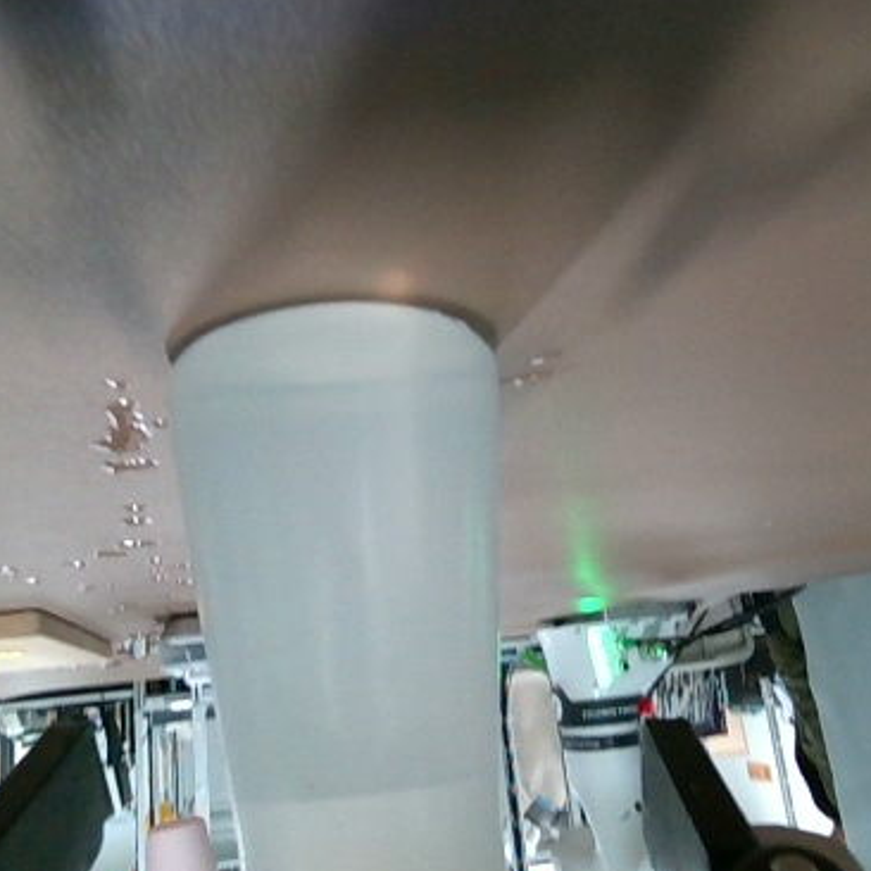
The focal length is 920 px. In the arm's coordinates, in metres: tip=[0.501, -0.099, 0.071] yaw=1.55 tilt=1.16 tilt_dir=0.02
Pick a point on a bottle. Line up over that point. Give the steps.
Bottle: at (346, 608)
Going straight down, the gripper lands at: (362, 584)
Error right in the picture ≈ -0.004 m
Error up in the picture ≈ -0.003 m
Picture right, in the arm's axes = (cos(yaw), sin(yaw)) = (cos(1.55), sin(1.55)) = (0.021, 1.000)
Picture up, in the arm's axes = (-sin(yaw), cos(yaw)) = (-1.000, 0.021)
Move = error right * picture right + error up * picture up = -0.004 * (0.021, 1.000) + (-0.003) * (-1.000, 0.021) = (0.003, -0.004) m
New position = tip + move = (0.501, -0.099) + (0.003, -0.004) = (0.504, -0.103) m
Length of the move = sqrt(0.003^2 + (-0.004)^2) = 0.005 m
Already lined up (within 0.02 m)? 0.005 < 0.02, so yes
